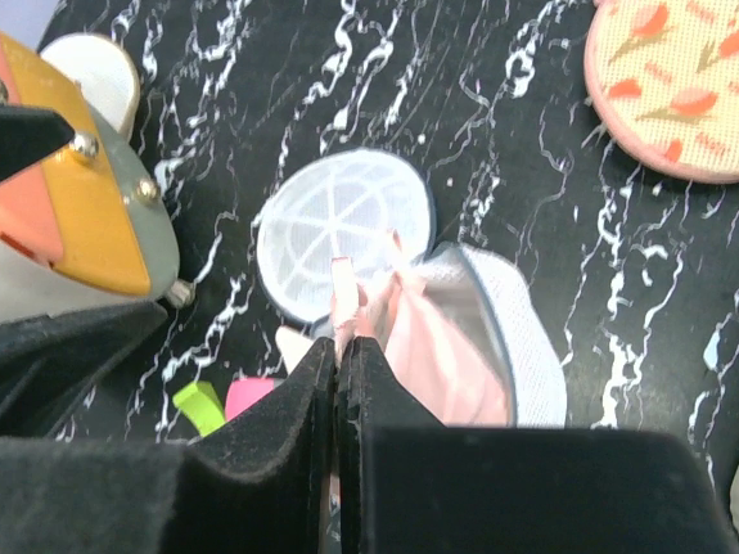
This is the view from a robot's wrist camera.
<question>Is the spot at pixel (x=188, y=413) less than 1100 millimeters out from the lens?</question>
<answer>yes</answer>
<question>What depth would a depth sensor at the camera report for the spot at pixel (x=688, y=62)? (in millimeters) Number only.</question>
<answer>387</answer>
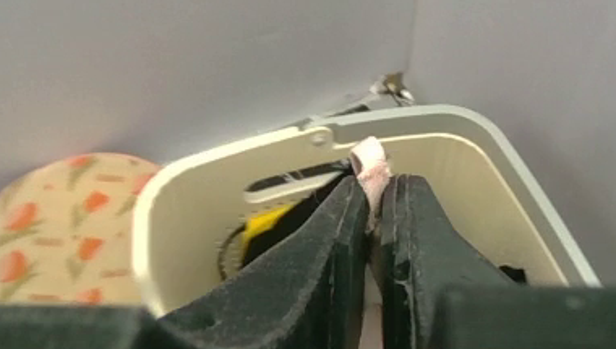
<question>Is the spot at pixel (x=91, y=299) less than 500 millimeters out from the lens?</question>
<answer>no</answer>
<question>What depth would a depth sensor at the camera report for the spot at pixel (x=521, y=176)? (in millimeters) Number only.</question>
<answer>489</answer>
